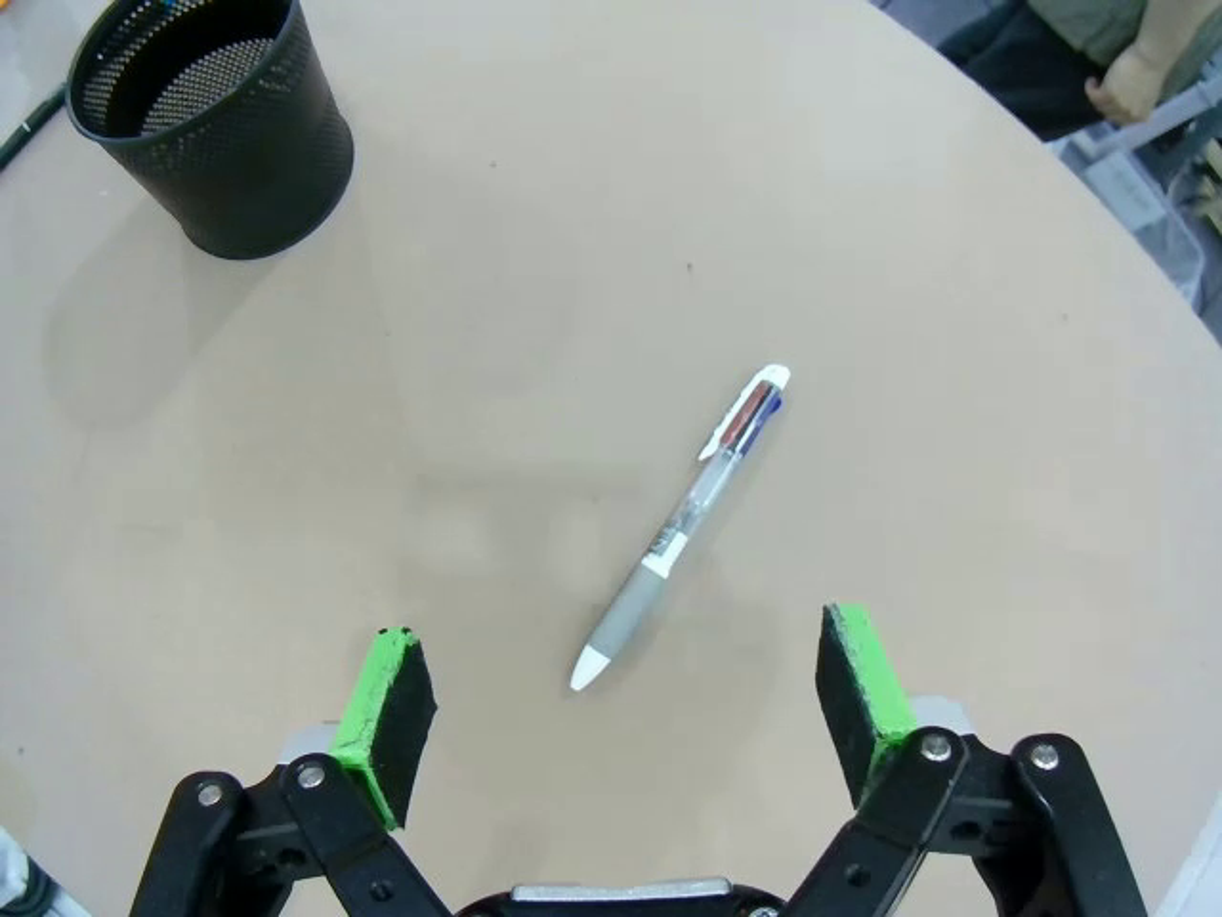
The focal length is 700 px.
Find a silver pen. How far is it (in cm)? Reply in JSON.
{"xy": [757, 402], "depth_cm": 25.3}
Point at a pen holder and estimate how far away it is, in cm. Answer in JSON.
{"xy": [205, 132], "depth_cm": 15.9}
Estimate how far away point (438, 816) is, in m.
0.229
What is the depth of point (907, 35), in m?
0.290
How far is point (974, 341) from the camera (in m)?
0.277
